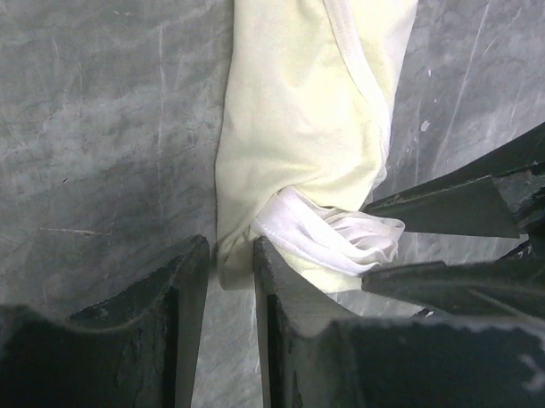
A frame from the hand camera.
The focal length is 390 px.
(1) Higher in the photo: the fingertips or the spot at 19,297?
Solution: the fingertips
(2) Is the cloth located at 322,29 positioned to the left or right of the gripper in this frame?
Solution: right
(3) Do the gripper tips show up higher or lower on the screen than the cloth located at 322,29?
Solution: lower
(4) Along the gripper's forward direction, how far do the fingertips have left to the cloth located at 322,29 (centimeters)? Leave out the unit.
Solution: 6.1
